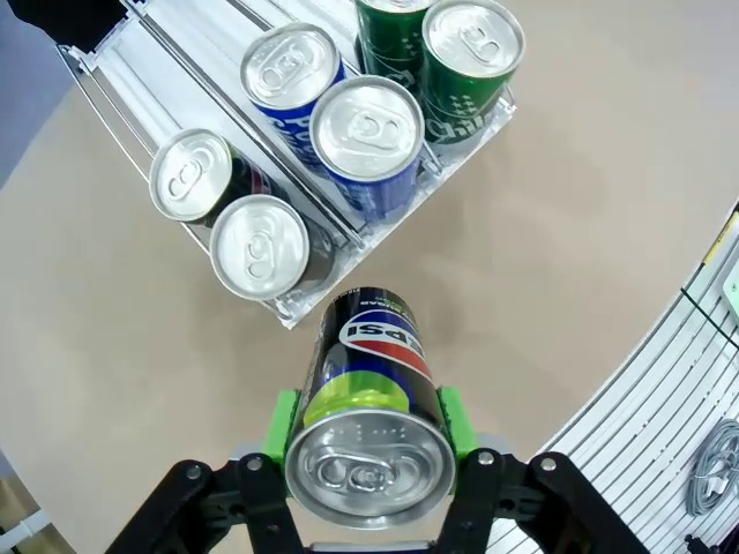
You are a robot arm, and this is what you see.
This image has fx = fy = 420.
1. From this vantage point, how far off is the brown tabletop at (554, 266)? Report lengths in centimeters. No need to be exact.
~32 cm.
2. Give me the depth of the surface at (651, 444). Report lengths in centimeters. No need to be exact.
~44 cm.
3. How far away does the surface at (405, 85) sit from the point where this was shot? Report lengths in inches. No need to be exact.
~10 in.
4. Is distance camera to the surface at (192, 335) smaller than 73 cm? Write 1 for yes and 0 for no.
1
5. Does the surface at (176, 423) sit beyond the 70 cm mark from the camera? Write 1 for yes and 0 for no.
0
